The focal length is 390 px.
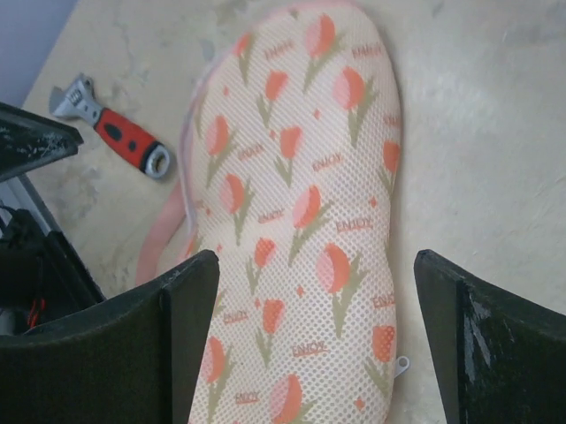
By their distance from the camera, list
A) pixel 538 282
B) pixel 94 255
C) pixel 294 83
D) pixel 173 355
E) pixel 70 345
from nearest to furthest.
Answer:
1. pixel 70 345
2. pixel 173 355
3. pixel 538 282
4. pixel 294 83
5. pixel 94 255

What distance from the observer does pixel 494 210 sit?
216 millimetres

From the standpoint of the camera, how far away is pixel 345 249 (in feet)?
0.752

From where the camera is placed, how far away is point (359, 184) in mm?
237

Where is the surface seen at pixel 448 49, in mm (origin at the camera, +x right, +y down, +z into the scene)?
(112, -110, 249)

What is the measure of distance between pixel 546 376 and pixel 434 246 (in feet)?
0.589

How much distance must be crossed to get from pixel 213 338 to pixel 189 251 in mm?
71

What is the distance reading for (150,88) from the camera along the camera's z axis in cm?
41.9

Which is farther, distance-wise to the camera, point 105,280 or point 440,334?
point 105,280

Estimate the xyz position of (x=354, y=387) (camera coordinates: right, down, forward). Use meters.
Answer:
(0.040, 0.098, 0.210)

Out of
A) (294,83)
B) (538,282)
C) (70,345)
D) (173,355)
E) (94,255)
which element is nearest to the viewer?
(70,345)

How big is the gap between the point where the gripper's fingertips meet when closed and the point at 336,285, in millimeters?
84

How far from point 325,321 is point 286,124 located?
13.7 cm

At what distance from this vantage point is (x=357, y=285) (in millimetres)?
222

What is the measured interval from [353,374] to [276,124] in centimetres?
17.3

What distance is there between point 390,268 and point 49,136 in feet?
0.707

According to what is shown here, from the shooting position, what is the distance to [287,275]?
249 millimetres

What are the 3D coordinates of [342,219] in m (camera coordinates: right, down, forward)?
(0.037, 0.005, 0.235)

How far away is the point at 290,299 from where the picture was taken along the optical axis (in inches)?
9.58

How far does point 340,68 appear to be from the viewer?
0.255 meters

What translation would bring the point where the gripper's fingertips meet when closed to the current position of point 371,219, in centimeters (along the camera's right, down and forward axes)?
(4.2, -1.3, 8.5)

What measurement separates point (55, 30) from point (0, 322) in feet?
1.315

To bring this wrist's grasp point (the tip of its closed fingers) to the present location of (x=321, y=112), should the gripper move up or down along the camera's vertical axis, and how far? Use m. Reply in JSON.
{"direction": "up", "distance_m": 0.084}

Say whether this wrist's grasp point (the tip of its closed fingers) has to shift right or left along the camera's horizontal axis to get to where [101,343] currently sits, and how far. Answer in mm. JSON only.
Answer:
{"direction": "left", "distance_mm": 46}

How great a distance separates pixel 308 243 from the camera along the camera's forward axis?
0.796 ft

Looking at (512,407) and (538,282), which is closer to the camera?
(512,407)

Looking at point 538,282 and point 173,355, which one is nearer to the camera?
point 173,355
